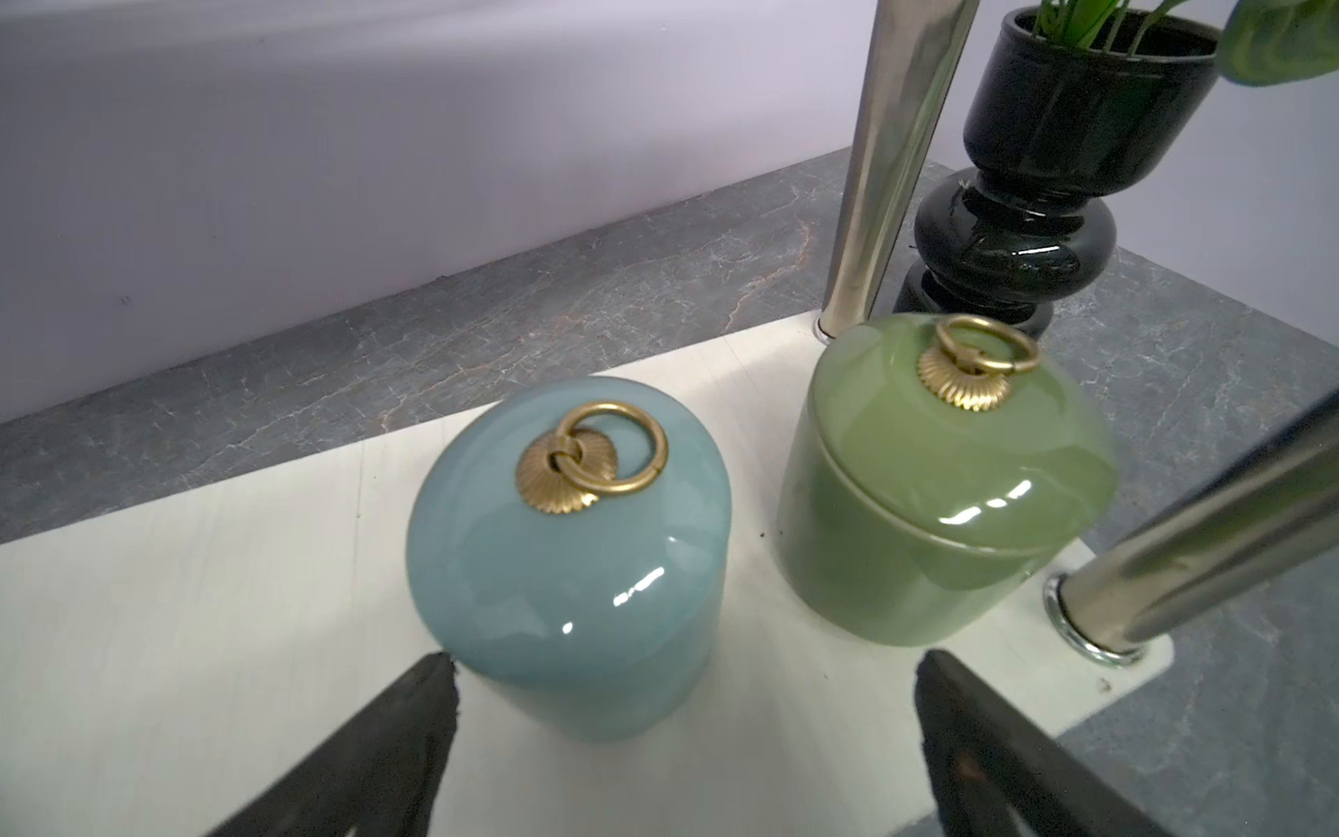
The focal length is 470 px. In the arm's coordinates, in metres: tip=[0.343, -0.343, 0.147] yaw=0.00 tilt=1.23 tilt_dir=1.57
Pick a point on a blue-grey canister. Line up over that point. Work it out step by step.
Blue-grey canister: at (566, 572)
Where the gripper would land: (679, 749)
Error right in the image ≈ -0.021 m
Error up in the image ≈ 0.013 m
Image right, in the arm's axes = (cos(yaw), sin(yaw)) = (cos(0.00), sin(0.00)) = (1.000, 0.000)
Image up, in the arm's axes = (-sin(yaw), cos(yaw)) = (0.000, 1.000)
Move = error right × image right + error up × image up = -0.021 × (1.000, 0.000) + 0.013 × (0.000, 1.000) = (-0.021, 0.013) m
Goal = tip + move = (0.343, -0.343) + (-0.021, 0.013) = (0.322, -0.330) m
Distance to move = √((-0.021)² + 0.013²) = 0.025 m
Lined up before moving (within 0.02 m)? 0.025 ≥ 0.02, so no
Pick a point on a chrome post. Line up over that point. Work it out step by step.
Chrome post: at (891, 166)
Where the gripper would land: (679, 749)
Error right in the image ≈ 0.091 m
Error up in the image ≈ 0.174 m
Image right, in the arm's axes = (cos(yaw), sin(yaw)) = (cos(0.00), sin(0.00)) = (1.000, 0.000)
Image up, in the arm's axes = (-sin(yaw), cos(yaw)) = (0.000, 1.000)
Move = error right × image right + error up × image up = 0.091 × (1.000, 0.000) + 0.174 × (0.000, 1.000) = (0.091, 0.174) m
Goal = tip + move = (0.343, -0.343) + (0.091, 0.174) = (0.434, -0.169) m
Distance to move = √(0.091² + 0.174²) = 0.196 m
Lined up before moving (within 0.02 m)? 0.196 ≥ 0.02, so no
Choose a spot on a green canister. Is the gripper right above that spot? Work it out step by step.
Green canister: at (934, 501)
Where the gripper would land: (679, 749)
Error right in the image ≈ 0.060 m
Error up in the image ≈ 0.031 m
Image right, in the arm's axes = (cos(yaw), sin(yaw)) = (cos(0.00), sin(0.00)) = (1.000, 0.000)
Image up, in the arm's axes = (-sin(yaw), cos(yaw)) = (0.000, 1.000)
Move = error right × image right + error up × image up = 0.060 × (1.000, 0.000) + 0.031 × (0.000, 1.000) = (0.060, 0.031) m
Goal = tip + move = (0.343, -0.343) + (0.060, 0.031) = (0.403, -0.312) m
Distance to move = √(0.060² + 0.031²) = 0.068 m
Lined up (within 0.02 m)? 0.068 ≥ 0.02, so no
